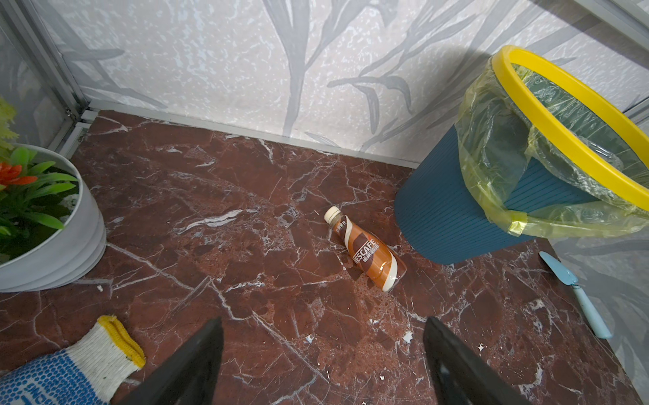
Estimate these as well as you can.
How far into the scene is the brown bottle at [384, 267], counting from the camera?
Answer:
About 369 mm
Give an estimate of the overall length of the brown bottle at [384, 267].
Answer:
About 163 mm
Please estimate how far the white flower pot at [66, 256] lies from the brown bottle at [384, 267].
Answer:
About 388 mm
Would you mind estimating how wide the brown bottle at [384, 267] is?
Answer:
About 51 mm
